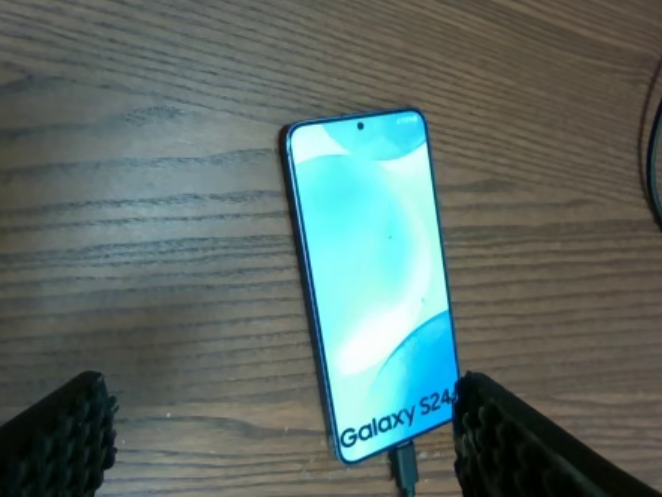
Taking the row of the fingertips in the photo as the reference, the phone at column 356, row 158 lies above it.
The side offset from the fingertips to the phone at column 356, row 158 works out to 1.6 inches right.
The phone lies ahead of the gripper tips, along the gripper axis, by 5.6 inches.
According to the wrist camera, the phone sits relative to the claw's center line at 0.1 inches up.
